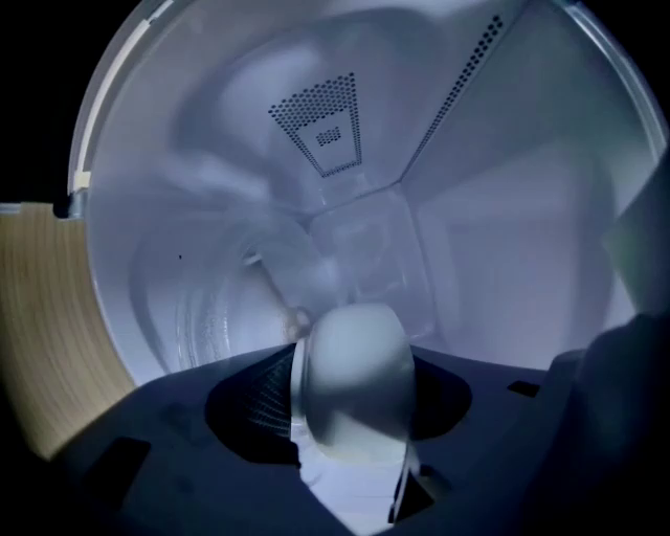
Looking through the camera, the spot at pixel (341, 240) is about 28 cm away.
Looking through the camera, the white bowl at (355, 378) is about 7 cm away.
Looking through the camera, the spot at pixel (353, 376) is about 7 cm away.
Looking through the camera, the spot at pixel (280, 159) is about 13 cm away.
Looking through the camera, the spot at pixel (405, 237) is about 26 cm away.
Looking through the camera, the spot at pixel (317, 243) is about 28 cm away.
